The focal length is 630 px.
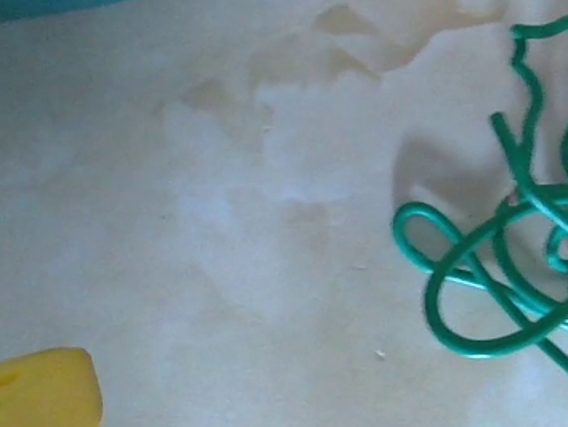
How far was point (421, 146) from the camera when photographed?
0.149 metres

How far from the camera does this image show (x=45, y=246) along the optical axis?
0.494ft

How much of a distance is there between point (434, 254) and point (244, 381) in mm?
53

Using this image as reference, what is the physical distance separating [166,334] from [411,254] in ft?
0.194

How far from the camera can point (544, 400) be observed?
15.0cm

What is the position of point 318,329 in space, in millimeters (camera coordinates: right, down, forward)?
(8, 27, 150)

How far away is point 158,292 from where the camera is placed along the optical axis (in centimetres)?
15.1

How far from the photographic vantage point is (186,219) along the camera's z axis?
150 mm

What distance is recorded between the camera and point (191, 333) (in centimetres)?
15.1

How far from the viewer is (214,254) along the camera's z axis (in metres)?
0.150

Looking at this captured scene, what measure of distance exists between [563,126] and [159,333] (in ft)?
0.356

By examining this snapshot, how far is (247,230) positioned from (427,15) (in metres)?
0.068

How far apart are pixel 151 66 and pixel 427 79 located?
6.6 cm

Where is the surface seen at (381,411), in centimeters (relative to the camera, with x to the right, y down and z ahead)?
(2.3, 4.6, 15.1)

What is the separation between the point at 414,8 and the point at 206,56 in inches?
2.04

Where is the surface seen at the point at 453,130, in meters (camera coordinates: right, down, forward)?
(0.041, -0.020, 0.149)

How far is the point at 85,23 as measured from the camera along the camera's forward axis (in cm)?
14.9

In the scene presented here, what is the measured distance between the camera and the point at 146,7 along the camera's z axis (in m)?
0.149
